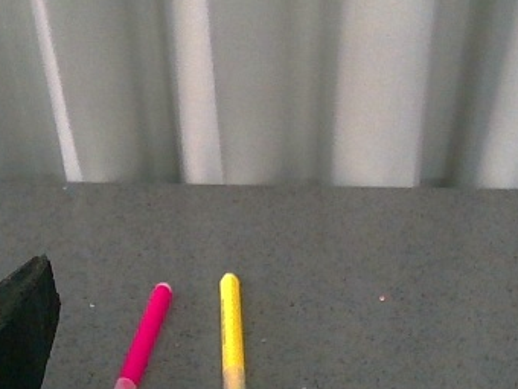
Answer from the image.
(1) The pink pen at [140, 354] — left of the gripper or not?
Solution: yes
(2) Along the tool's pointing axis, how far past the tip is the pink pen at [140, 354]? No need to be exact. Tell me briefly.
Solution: 9 inches more.
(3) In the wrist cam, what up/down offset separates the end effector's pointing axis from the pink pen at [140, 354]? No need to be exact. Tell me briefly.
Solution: 11 inches down in the wrist view.
